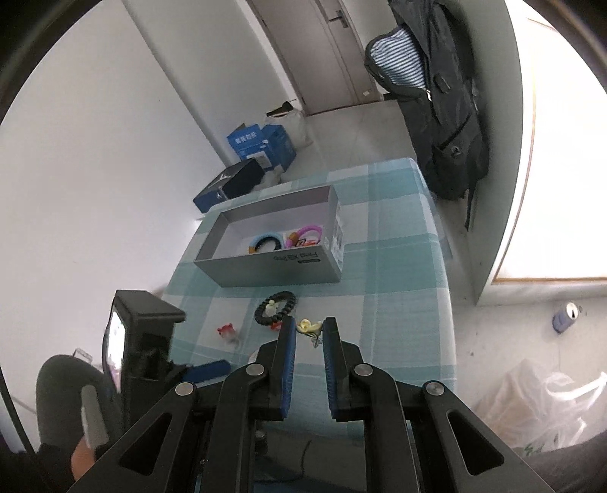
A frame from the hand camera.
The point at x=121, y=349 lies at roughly 0.090 metres from the camera.
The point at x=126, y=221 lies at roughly 0.819 metres from the camera.
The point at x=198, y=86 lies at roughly 1.064 metres from the camera.
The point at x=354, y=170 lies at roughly 0.382 metres from the camera.
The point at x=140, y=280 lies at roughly 0.892 metres from the camera.
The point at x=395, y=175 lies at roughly 0.332 metres from the camera.
